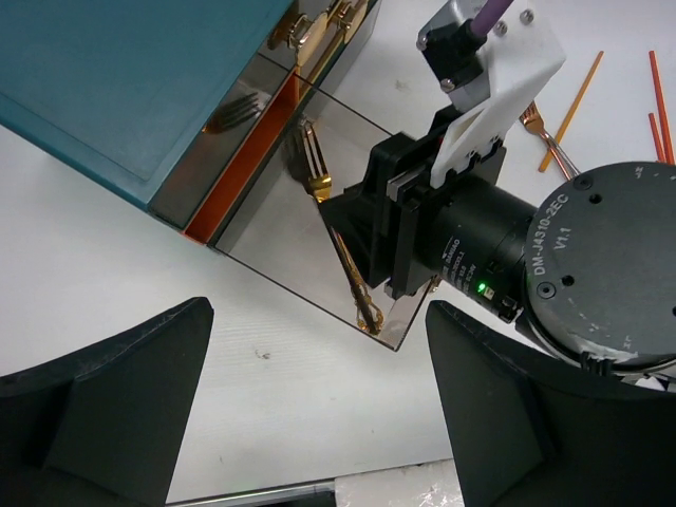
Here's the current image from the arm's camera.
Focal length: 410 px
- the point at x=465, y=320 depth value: 0.118 m
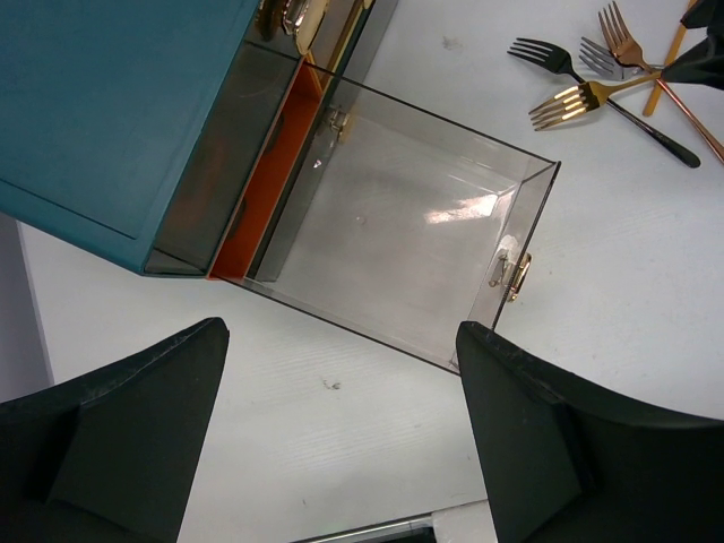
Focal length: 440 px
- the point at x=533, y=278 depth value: 0.421 m
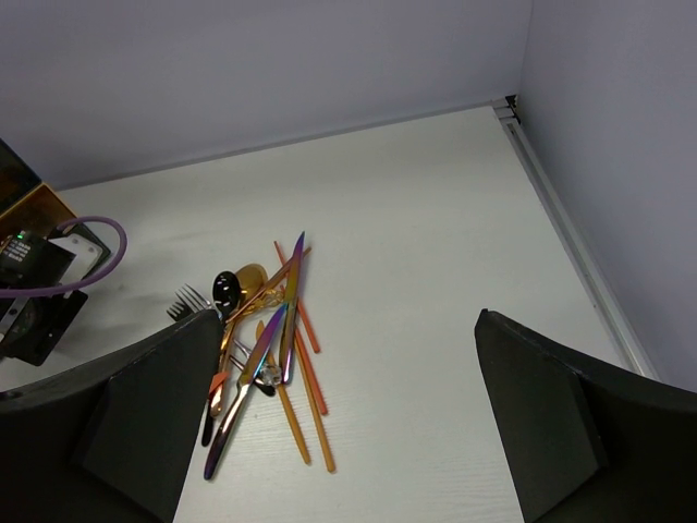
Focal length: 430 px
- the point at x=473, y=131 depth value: 0.707 m
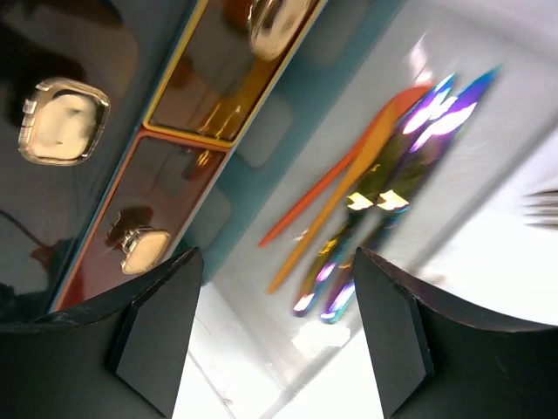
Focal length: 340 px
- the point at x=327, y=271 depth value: 0.289 m
